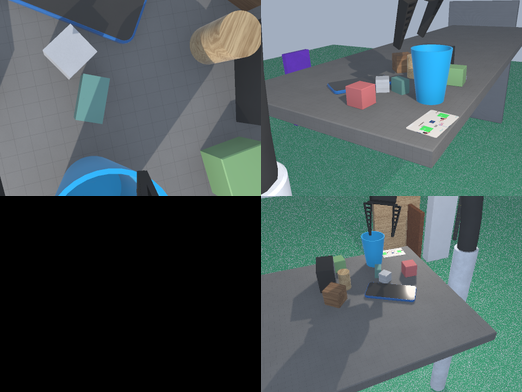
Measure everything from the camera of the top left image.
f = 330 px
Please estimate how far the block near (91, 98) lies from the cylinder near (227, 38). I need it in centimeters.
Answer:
About 11.0 centimeters.
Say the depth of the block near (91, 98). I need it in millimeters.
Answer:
About 251 millimeters.
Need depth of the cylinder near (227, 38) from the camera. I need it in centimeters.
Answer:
About 24.7 centimeters.
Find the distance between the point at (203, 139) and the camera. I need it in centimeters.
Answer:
About 30.4 centimeters.
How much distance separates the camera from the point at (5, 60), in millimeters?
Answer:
About 267 millimeters.
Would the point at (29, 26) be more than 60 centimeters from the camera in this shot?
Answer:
No.
